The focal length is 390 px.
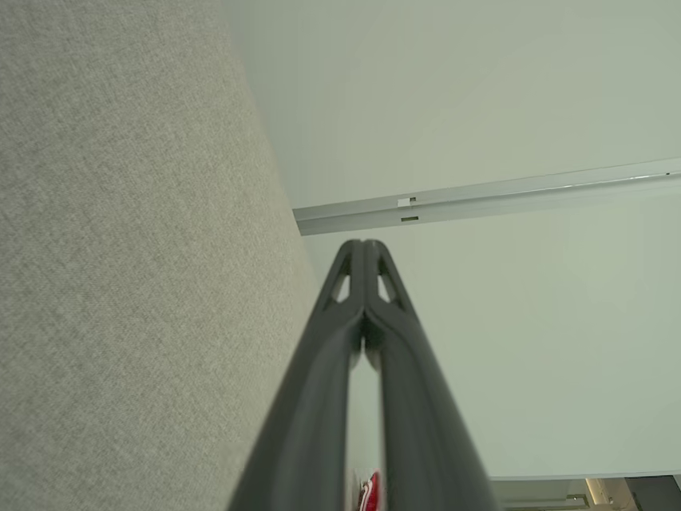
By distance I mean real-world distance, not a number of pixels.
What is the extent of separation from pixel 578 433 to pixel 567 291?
21.24 inches

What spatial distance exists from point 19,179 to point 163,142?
91mm

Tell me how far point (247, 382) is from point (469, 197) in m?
0.588

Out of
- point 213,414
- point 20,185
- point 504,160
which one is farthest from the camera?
point 504,160

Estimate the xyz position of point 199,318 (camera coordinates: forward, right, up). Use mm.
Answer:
(245, -87, -39)

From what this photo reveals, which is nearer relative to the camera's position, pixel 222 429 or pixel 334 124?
pixel 222 429

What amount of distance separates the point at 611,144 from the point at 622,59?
5.62 inches

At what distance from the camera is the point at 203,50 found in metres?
0.277

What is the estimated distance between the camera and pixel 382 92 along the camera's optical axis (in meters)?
0.640

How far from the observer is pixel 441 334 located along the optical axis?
96.0 cm

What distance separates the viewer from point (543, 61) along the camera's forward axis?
57.6cm

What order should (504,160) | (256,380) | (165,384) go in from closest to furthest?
(165,384) → (256,380) → (504,160)

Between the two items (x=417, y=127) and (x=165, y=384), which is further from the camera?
(x=417, y=127)

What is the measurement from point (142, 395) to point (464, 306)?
80.5cm

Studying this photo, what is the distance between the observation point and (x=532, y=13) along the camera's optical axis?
1.765 ft

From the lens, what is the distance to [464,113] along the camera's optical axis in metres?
0.644

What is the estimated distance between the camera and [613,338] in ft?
2.965

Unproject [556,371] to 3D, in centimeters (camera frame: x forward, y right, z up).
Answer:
(98.7, 54.8, -29.5)

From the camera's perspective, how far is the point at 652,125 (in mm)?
606

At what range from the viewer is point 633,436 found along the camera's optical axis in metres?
1.094

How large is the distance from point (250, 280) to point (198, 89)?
147mm

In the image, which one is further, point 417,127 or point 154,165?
point 417,127

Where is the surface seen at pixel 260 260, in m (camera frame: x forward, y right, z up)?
(0.336, -0.068, -0.004)
